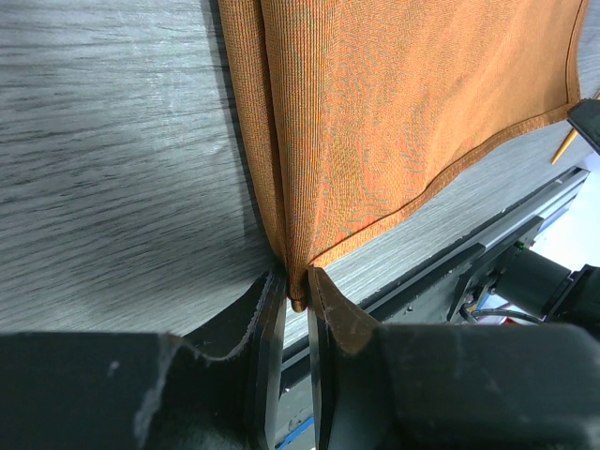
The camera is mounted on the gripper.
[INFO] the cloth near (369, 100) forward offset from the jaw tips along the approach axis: 4.1 cm
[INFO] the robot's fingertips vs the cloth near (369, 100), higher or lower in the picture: lower
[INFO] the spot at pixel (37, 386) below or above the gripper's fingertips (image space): below
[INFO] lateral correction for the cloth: right by 2.9 cm
